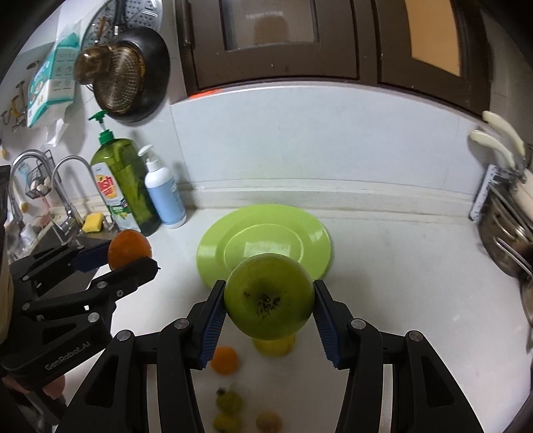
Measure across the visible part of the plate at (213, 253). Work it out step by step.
True span ≈ 22.6 cm
Edges: (197, 249), (330, 238)
Apparent span = √((330 − 197)² + (249 − 238)²) = 133 px
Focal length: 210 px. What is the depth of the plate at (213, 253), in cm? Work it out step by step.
Distance = focal length × true span ÷ apparent span = 210 × 22.6 ÷ 133 = 35.7 cm
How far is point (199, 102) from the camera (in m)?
0.318
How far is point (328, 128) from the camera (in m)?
0.324
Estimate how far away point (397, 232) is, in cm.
34.8
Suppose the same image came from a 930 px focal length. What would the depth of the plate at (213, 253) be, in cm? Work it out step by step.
Distance = focal length × true span ÷ apparent span = 930 × 22.6 ÷ 133 = 158.0 cm
